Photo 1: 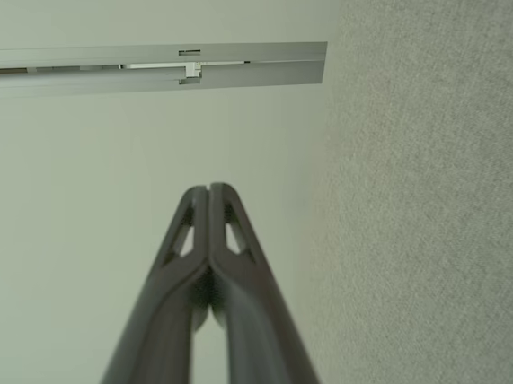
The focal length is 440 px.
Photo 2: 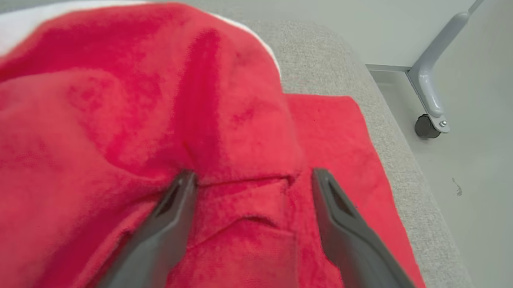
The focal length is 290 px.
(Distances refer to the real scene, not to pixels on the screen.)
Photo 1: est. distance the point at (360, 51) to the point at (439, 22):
9.7 cm
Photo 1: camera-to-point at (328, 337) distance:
41.3 cm
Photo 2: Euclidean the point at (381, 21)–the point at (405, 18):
6.2 cm
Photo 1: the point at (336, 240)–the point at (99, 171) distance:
55.7 cm
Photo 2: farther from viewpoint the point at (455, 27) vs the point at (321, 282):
the point at (455, 27)
